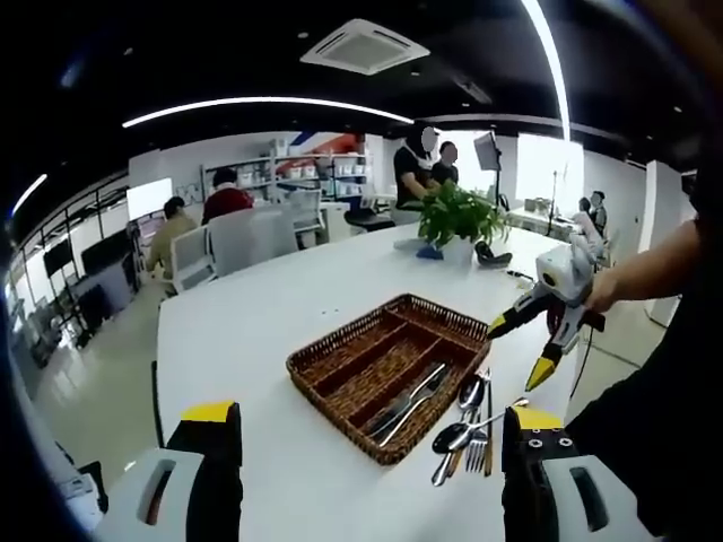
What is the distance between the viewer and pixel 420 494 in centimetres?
22.1

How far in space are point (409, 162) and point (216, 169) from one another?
4.442m

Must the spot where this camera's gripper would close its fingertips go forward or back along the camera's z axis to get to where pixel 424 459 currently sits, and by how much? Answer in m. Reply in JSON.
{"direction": "forward", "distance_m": 0.147}

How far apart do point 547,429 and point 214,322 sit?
29.19 inches

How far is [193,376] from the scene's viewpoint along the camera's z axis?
383 mm

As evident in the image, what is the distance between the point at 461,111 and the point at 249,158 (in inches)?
189.05

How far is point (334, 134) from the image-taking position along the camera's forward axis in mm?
5282

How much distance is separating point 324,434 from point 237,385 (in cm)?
20.7

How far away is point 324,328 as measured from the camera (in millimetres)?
564

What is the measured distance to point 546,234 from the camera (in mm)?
2641

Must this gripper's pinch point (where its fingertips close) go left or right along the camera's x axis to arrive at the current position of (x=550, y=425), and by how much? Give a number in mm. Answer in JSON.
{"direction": "right", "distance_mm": 76}

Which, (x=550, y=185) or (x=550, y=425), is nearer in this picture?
(x=550, y=425)

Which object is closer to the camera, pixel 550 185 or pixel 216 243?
pixel 216 243

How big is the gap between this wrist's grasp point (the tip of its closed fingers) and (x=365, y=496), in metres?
0.232

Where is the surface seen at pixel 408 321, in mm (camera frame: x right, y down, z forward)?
(72, 62, 503)

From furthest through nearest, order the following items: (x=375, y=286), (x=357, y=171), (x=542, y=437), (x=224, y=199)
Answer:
(x=357, y=171), (x=224, y=199), (x=375, y=286), (x=542, y=437)

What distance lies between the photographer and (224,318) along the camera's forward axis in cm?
59.4

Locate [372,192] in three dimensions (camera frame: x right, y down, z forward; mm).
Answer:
(-66, -2620, 5879)

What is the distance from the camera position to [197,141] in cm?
314.2

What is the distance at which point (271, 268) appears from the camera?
0.943 metres

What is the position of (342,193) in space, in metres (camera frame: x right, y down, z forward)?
(-0.792, -2.449, 5.526)

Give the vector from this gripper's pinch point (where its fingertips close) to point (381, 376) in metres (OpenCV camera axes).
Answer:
(0.015, 0.104, 0.294)

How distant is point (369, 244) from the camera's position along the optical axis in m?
1.203

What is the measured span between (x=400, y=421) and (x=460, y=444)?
0.329ft

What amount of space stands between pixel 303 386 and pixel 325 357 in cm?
10.8

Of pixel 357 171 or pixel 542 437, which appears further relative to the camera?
pixel 357 171

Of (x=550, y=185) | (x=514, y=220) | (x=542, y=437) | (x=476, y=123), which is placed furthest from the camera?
(x=476, y=123)
